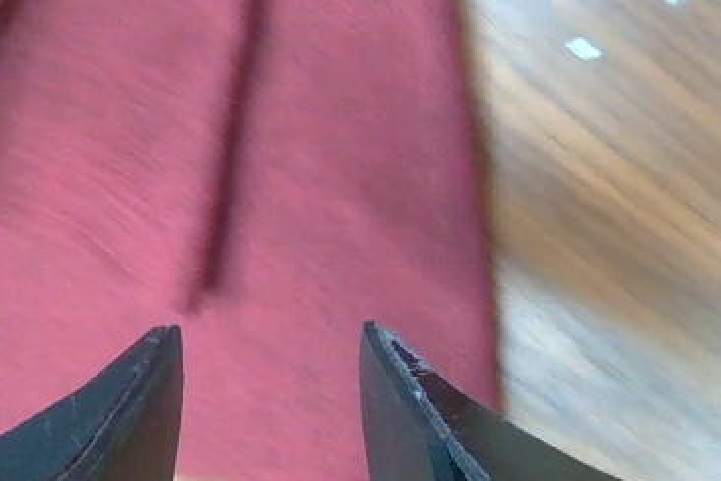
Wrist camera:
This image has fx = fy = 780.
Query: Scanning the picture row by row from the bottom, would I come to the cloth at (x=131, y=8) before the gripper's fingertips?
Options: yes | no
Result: no
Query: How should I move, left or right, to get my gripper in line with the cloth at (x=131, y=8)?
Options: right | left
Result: left
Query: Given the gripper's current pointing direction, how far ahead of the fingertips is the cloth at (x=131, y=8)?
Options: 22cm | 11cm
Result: 11cm
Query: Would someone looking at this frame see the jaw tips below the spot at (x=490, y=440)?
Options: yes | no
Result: no
